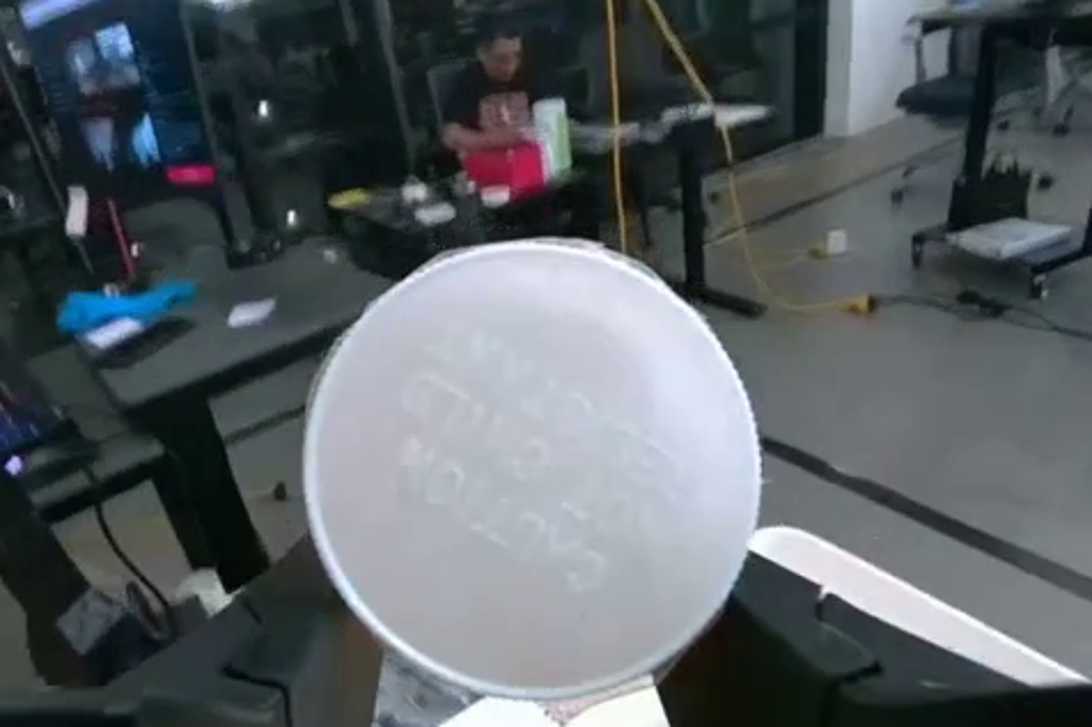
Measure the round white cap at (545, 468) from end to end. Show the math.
Physical size ≈ 4.6 cm
Edge pixels: (305, 499), (758, 442)
Size in the image = √((758 − 305)² + (499 − 442)²) = 457 px
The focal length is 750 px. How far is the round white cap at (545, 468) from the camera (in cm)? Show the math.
Distance = focal length × physical size / size in the image = 750 × 4.6 / 457 = 7.5 cm
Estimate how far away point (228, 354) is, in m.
1.118
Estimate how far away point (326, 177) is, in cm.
338.9
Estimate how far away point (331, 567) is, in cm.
7.3
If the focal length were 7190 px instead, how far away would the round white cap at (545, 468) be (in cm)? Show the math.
Distance = focal length × physical size / size in the image = 7190 × 4.6 / 457 = 72.4 cm
